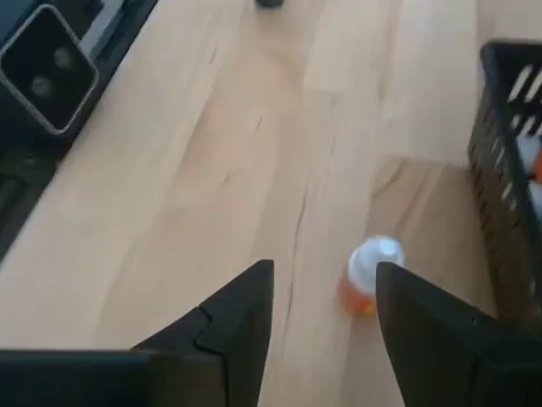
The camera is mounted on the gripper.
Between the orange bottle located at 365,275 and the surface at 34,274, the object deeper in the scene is the surface at 34,274.
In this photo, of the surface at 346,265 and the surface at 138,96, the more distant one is the surface at 138,96.
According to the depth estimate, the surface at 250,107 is eight inches from the camera.
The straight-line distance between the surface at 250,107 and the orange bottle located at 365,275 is five inches.
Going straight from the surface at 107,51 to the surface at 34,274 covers five inches.
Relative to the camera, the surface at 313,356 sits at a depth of six inches.
